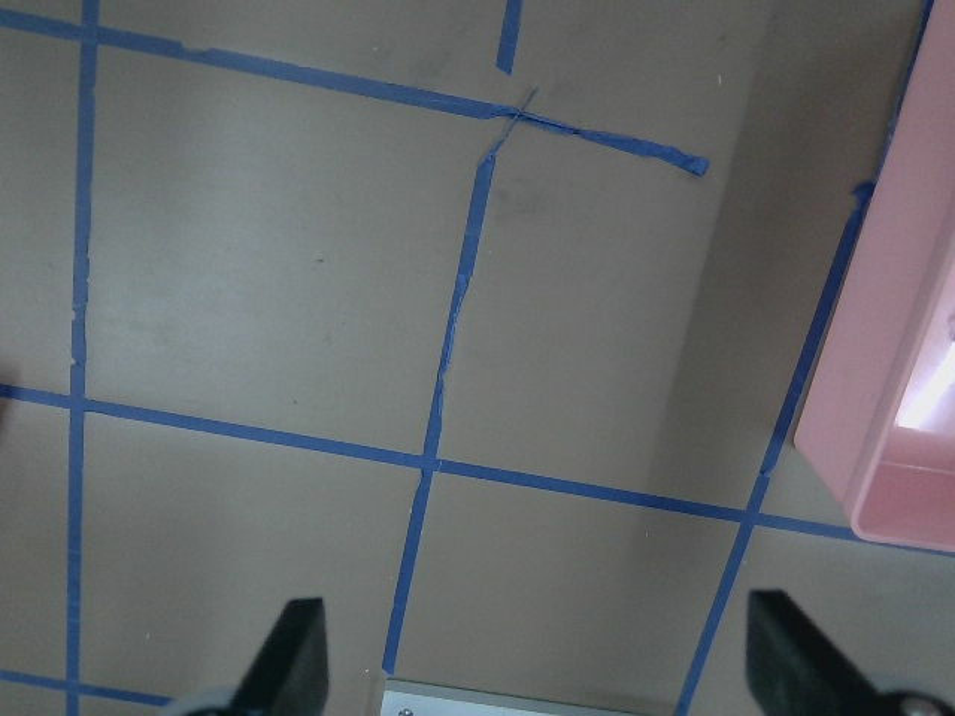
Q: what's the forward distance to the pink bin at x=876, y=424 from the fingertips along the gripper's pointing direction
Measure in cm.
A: 22 centimetres.
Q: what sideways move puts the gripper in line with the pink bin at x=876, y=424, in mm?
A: 204 millimetres to the right.
